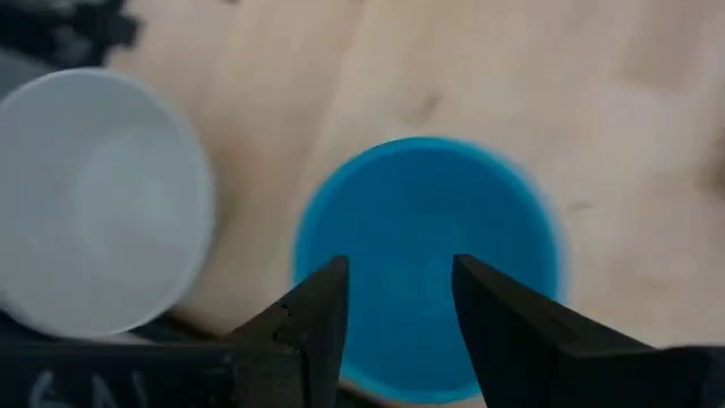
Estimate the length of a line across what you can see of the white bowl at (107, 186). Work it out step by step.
Physical size ≈ 17.0 cm
Edges: (107, 71), (107, 334)
Apparent size = 334 − 71 = 263 px
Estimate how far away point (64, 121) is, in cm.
26.5
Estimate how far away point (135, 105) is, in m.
0.257
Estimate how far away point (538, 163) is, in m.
0.264
